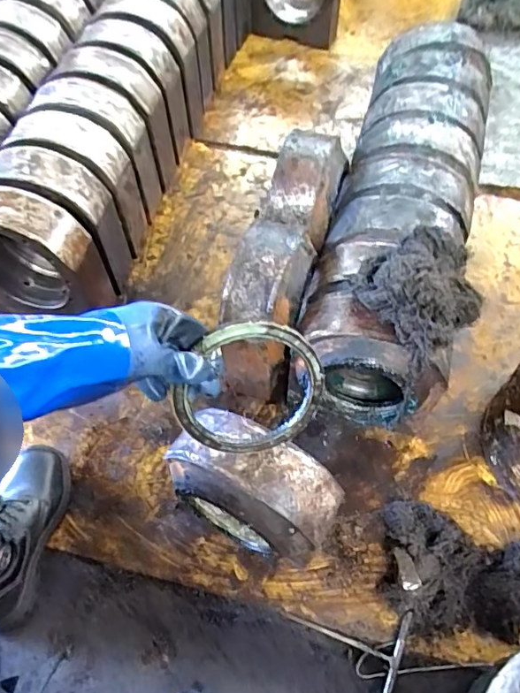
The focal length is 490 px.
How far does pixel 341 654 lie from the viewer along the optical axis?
0.642 m

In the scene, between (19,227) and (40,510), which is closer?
(40,510)

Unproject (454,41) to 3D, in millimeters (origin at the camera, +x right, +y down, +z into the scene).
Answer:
(368, -557, 1043)

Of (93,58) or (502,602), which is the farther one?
(93,58)

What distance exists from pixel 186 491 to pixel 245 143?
38.13 inches

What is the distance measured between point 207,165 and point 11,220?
570 millimetres

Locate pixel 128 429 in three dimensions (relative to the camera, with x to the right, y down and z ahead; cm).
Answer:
(-23.1, 15.4, 85.9)

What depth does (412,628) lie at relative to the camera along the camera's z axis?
2.136 feet

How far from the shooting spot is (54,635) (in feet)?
2.162

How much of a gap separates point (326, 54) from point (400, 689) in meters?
1.538

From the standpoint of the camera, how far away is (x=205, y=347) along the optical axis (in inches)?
19.53

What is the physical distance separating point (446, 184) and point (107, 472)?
2.379ft

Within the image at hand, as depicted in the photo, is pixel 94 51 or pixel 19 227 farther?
pixel 94 51

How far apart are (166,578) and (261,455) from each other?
0.305m

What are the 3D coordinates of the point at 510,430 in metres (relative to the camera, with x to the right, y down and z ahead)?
(0.379, 0.133, 0.727)

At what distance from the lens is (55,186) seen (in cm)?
86.7

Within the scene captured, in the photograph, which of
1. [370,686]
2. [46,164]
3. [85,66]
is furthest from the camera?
[85,66]

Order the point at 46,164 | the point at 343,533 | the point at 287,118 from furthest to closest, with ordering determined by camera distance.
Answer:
the point at 287,118, the point at 46,164, the point at 343,533

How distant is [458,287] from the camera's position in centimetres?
73.0

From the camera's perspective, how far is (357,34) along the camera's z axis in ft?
5.073

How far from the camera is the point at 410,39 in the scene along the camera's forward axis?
1.062 m

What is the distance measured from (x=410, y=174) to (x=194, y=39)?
0.646m

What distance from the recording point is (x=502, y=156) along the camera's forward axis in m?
1.235
